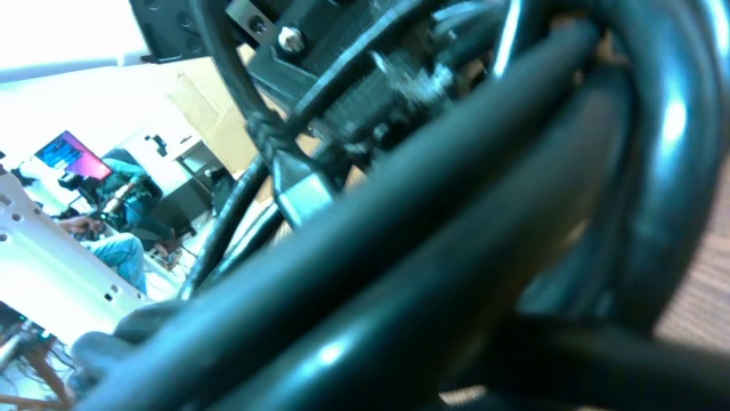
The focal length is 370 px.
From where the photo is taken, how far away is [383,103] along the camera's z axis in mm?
66

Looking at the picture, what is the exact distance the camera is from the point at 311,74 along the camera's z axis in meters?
0.101

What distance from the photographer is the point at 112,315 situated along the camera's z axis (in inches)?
12.56

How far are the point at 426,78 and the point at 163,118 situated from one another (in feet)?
13.033

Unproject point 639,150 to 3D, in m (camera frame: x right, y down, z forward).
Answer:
(0.026, -0.005, 0.035)

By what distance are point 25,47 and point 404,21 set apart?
0.726 ft

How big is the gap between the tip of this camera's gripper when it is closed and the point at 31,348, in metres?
1.863

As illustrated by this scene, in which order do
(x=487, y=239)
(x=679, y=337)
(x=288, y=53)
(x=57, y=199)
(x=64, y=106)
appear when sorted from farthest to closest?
1. (x=64, y=106)
2. (x=57, y=199)
3. (x=679, y=337)
4. (x=288, y=53)
5. (x=487, y=239)

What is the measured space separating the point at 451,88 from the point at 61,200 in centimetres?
329.8

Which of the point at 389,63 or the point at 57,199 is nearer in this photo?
the point at 389,63

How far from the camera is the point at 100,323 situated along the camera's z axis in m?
0.315

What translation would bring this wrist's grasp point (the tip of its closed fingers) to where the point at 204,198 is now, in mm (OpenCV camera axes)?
(-1549, -89, 3549)

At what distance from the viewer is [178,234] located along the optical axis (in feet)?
11.869

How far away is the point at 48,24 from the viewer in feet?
0.601

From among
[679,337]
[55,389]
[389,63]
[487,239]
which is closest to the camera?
[487,239]

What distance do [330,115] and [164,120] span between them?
395.2 centimetres

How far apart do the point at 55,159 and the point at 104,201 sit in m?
0.429

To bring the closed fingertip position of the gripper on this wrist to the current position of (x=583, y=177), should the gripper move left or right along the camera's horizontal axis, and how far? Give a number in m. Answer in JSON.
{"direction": "right", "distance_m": 0.021}

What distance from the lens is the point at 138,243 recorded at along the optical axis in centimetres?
207.7

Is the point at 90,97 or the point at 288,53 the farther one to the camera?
the point at 90,97

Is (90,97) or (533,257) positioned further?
(90,97)

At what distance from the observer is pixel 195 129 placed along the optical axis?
0.817m

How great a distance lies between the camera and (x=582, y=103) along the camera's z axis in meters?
0.037

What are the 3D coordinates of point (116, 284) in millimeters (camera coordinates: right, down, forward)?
(-222, 73, 333)

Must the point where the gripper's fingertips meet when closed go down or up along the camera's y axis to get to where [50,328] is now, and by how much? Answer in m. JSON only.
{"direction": "down", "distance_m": 0.069}

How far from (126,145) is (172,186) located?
0.543m

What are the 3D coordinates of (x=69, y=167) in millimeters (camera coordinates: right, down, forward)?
(-2095, -260, 2625)
